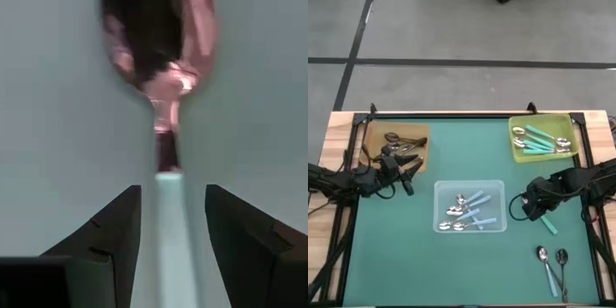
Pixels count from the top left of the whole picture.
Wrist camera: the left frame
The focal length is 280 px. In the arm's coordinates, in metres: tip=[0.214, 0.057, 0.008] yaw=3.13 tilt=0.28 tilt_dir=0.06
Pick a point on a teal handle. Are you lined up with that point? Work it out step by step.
Teal handle: pixel (172, 223)
Going straight down, the gripper lands at: (184, 189)
Error right in the picture ≈ -0.005 m
Error up in the picture ≈ -0.017 m
Picture right, in the arm's axes = (cos(yaw), sin(yaw)) = (cos(3.13), sin(3.13)) = (-1.000, 0.012)
Picture up, in the arm's axes = (-sin(yaw), cos(yaw)) = (-0.012, -1.000)
Move = error right × picture right + error up × picture up = -0.005 × (-1.000, 0.012) + (-0.017) × (-0.012, -1.000) = (0.005, 0.017) m
Target = tip + move = (0.214, 0.057) + (0.005, 0.017) = (0.219, 0.074) m
Distance to move = √(0.005² + 0.017²) = 0.018 m
Lined up (within 0.02 m)? 0.018 < 0.02, so yes
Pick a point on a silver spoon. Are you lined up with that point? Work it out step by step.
Silver spoon: pixel (159, 42)
Going straight down, the gripper lands at: (184, 189)
Error right in the picture ≈ -0.012 m
Error up in the picture ≈ 0.058 m
Picture right, in the arm's axes = (cos(yaw), sin(yaw)) = (cos(3.13), sin(3.13)) = (-1.000, 0.012)
Picture up, in the arm's axes = (-sin(yaw), cos(yaw)) = (-0.012, -1.000)
Move = error right × picture right + error up × picture up = -0.012 × (-1.000, 0.012) + 0.058 × (-0.012, -1.000) = (0.011, -0.058) m
Target = tip + move = (0.214, 0.057) + (0.011, -0.058) = (0.225, -0.001) m
Distance to move = √(0.011² + (-0.058)²) = 0.059 m
Lined up (within 0.02 m)? 0.059 ≥ 0.02, so no
